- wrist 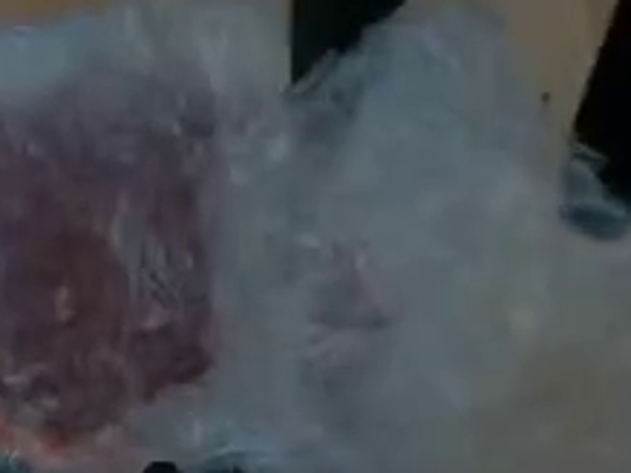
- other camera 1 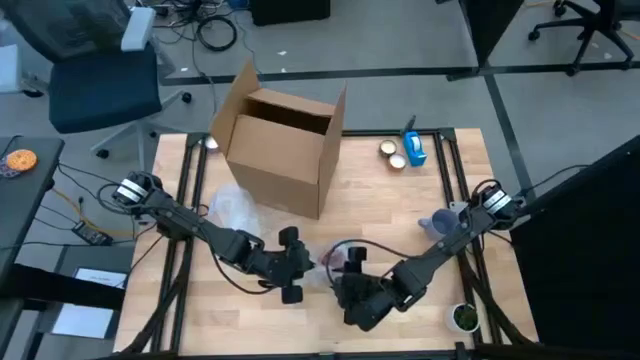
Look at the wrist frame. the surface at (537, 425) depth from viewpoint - 277mm
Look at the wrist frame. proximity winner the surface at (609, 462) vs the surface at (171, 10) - The surface at (171, 10)
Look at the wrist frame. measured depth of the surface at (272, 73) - 160mm
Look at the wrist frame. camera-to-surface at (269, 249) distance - 135mm
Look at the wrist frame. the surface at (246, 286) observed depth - 133mm
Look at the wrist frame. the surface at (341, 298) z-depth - 132mm
